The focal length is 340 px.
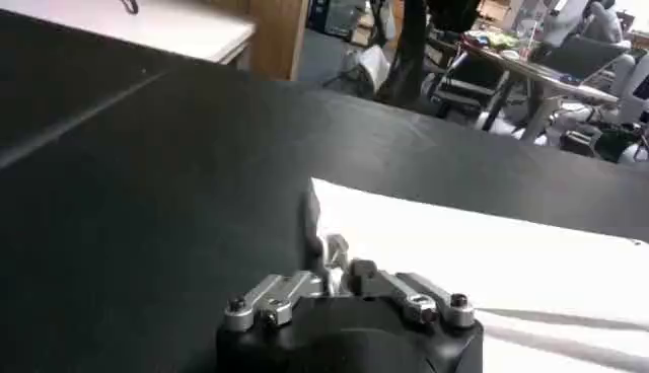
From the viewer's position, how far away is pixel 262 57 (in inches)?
41.96

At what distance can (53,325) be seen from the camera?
0.15 metres

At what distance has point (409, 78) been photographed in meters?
1.56

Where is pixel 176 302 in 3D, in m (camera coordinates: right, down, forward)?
(-0.076, 0.060, 0.173)

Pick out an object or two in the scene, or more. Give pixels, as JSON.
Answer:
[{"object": "white cloth", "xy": [487, 253]}]

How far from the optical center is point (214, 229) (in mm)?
219

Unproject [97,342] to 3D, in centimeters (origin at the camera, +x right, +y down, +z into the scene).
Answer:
(-10.1, 7.0, 15.0)

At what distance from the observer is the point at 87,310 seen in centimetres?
16.0

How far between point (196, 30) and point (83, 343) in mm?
635

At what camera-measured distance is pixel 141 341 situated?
15.4cm

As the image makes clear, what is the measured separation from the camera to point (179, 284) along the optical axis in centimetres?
18.2

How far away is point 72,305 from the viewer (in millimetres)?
160

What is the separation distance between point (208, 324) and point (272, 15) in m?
1.00
